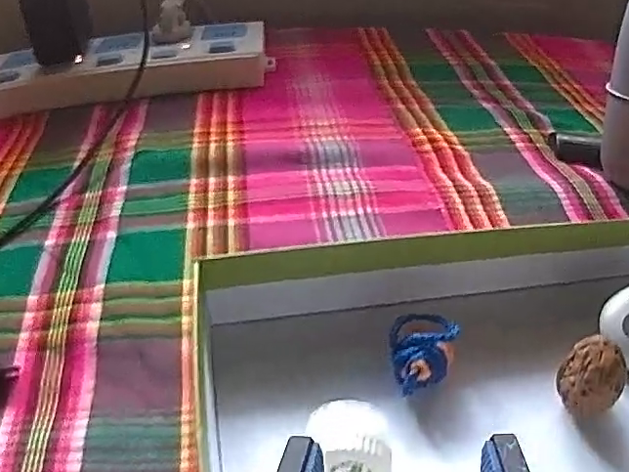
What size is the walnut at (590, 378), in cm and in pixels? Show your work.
Actual size ≈ 2.9 cm
Endpoints: (567, 410), (615, 345)
Apparent size = √((615 - 567)² + (410 - 345)²) = 81 px
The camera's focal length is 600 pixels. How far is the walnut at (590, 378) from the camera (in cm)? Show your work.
Depth = focal length · actual size / apparent size = 600 · 2.9 / 81 = 21.5 cm
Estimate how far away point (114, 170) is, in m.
0.309
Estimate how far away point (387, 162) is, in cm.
33.3
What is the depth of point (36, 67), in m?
0.358
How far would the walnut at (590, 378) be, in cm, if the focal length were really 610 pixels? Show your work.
Depth = focal length · actual size / apparent size = 610 · 2.9 / 81 = 21.8 cm
